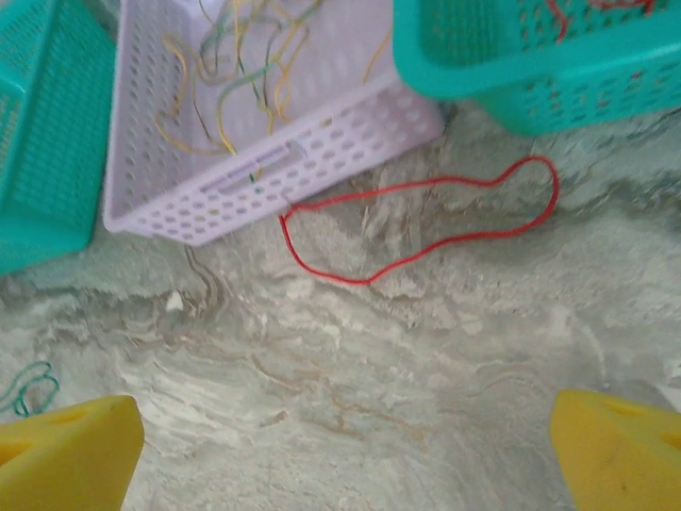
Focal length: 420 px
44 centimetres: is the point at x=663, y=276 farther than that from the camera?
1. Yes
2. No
2.
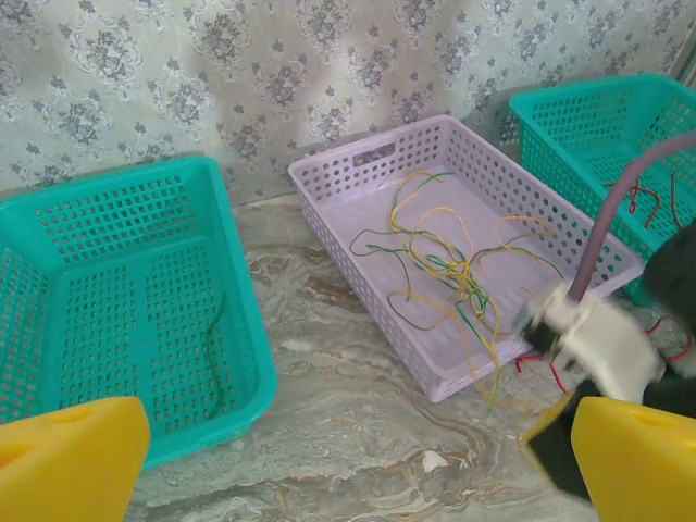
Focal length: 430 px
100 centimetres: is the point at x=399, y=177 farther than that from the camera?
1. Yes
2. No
2.
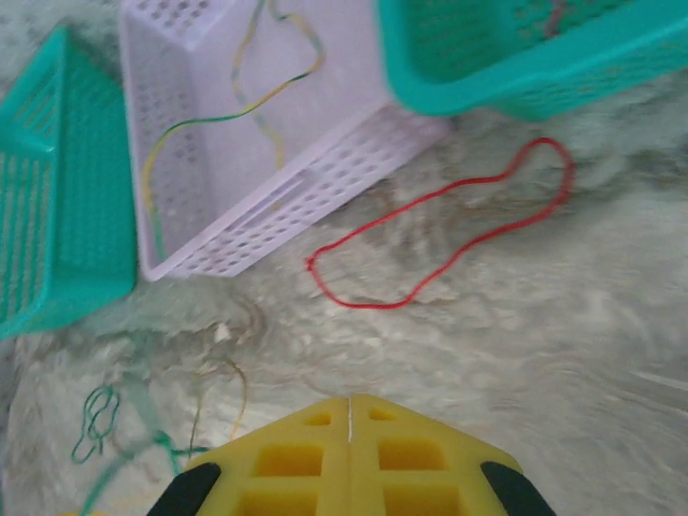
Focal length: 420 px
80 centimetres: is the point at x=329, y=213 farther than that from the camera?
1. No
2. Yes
1.
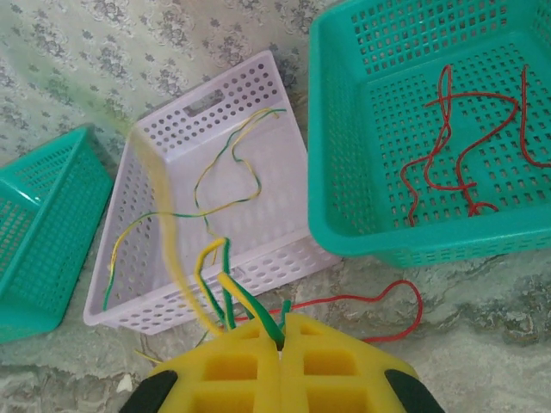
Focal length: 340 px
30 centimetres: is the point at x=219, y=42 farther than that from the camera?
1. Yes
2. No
1.
